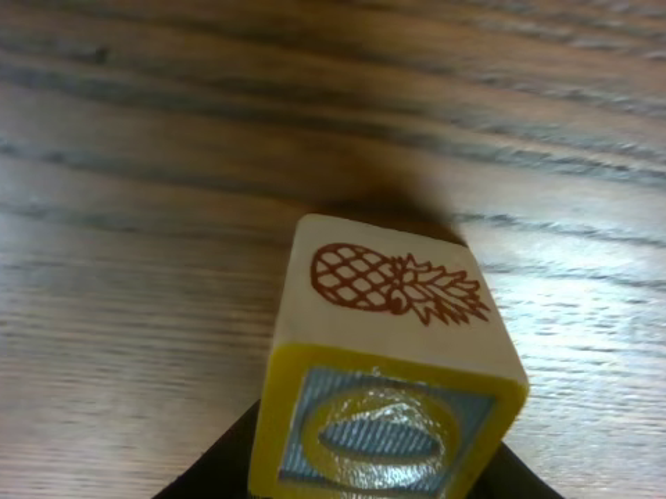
<question>What's the depth to the surface at (586, 444)? Roughly is fine.</question>
<answer>Approx. 10 centimeters.</answer>
<question>Report the depth value at the surface at (521, 301). Roughly is fine.</question>
<answer>Approx. 8 centimeters.</answer>
<question>depth from camera for the surface at (75, 183)
Roughly is fine.</question>
<answer>Approx. 7 centimeters.</answer>
<question>Depth to the surface at (620, 341), please. Roughly is fine.</question>
<answer>Approx. 9 centimeters.</answer>
<question>What distance separates the surface at (36, 247) from the camera? Roughly is fine.</question>
<answer>Approx. 8 centimeters.</answer>
